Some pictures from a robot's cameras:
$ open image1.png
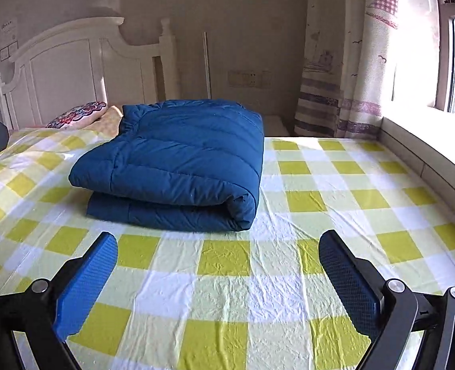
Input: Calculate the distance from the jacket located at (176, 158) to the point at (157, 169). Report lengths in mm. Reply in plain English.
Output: approx 26 millimetres
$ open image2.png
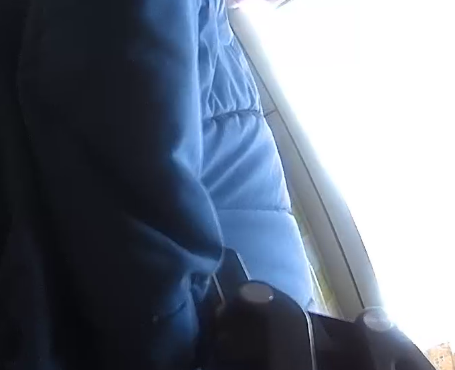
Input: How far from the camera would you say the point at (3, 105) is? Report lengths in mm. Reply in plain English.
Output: The depth is 83 millimetres.
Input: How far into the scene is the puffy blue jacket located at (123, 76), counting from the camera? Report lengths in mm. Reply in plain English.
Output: Depth: 75 millimetres.
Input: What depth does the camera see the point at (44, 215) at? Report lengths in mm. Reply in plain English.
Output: It's 81 millimetres away.
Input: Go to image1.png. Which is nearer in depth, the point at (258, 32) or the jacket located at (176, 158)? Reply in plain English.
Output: The closer one is the jacket located at (176, 158).
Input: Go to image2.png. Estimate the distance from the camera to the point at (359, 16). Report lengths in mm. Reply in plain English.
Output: About 1030 millimetres.
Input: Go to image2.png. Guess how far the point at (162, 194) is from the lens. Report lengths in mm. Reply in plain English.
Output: 80 millimetres from the camera.
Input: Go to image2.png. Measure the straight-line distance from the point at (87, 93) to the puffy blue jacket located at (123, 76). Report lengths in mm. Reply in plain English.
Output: Just about 8 millimetres.
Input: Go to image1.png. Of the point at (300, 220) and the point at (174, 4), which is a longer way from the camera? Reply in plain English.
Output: Looks like the point at (174, 4).
